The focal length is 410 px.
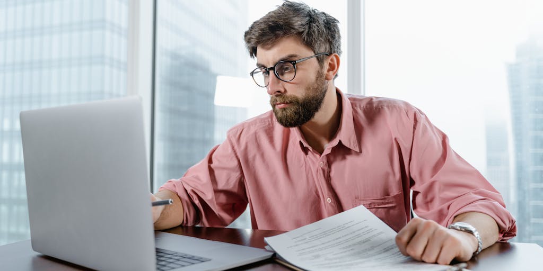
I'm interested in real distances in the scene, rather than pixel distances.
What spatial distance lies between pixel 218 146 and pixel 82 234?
803 mm

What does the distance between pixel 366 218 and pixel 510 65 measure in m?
1.37

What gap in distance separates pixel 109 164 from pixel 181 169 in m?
2.07

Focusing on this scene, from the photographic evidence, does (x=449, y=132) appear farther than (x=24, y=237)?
No

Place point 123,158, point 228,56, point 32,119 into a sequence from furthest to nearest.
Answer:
point 228,56 → point 32,119 → point 123,158

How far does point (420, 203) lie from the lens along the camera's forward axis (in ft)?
3.82

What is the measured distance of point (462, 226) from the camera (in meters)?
0.76

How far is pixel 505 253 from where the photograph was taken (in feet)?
2.40

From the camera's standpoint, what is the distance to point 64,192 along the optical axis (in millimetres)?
647

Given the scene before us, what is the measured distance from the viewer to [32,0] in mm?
2521

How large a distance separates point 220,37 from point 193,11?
11.2 inches

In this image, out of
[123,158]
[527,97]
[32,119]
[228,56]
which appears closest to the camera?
[123,158]

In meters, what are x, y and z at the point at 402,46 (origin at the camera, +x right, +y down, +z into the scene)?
(0.62, -0.43, 1.96)

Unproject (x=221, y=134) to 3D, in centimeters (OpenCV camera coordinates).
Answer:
(-30, 0, 248)

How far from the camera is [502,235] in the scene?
0.87 meters

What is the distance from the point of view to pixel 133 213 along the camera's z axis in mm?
535

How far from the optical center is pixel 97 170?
58 centimetres

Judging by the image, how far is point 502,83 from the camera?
179 centimetres

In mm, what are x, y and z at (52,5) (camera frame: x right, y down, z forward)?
(-1364, -810, 2564)

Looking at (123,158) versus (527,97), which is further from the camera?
(527,97)

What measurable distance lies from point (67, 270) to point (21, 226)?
7.10ft

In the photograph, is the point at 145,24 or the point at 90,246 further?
the point at 145,24

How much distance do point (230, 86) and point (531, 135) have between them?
151 cm
